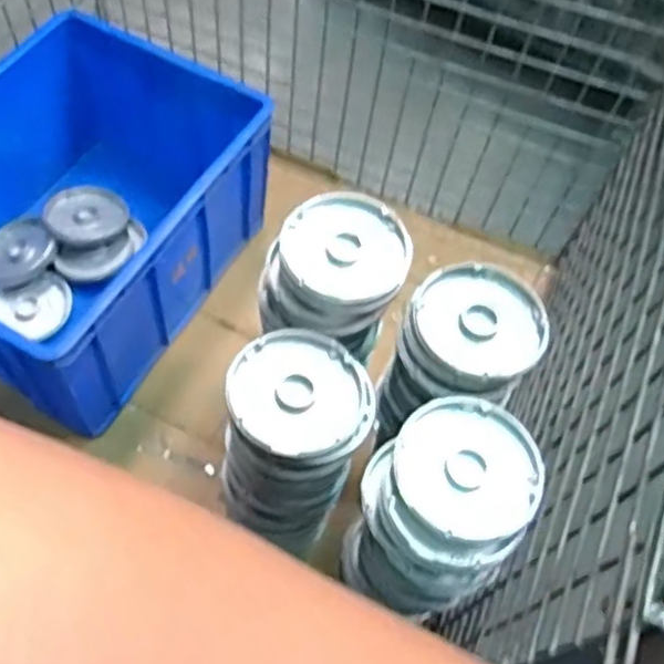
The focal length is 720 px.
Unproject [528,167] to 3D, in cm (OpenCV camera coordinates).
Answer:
(31.9, -26.9, 118.6)

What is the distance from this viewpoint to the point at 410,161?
129.8cm

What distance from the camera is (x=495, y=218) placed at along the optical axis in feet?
4.279

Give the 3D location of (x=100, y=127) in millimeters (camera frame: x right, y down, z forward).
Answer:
(-401, -353, 1206)

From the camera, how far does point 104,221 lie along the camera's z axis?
121.5 cm

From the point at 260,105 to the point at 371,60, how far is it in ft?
0.665

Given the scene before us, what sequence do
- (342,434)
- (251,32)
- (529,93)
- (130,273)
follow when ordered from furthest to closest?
1. (251,32)
2. (529,93)
3. (130,273)
4. (342,434)

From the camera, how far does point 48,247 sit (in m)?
1.199

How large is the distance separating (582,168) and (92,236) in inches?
31.86

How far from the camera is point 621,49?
37.62 inches

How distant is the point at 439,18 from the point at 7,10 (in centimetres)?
67.0

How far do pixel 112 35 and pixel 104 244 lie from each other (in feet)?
1.121

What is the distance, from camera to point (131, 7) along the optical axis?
1.256 metres

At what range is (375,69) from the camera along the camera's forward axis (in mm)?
1162

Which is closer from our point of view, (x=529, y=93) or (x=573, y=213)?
(x=529, y=93)

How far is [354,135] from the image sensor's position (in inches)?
51.32

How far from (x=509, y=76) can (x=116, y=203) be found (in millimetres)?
680

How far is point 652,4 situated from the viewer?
0.892 m

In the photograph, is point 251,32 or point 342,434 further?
point 251,32

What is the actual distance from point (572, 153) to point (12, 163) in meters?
0.928

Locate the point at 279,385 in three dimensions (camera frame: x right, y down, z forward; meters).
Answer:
(-0.055, 0.055, 0.749)

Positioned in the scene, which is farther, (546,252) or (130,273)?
(546,252)

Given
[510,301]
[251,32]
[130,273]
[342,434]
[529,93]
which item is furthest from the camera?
[251,32]
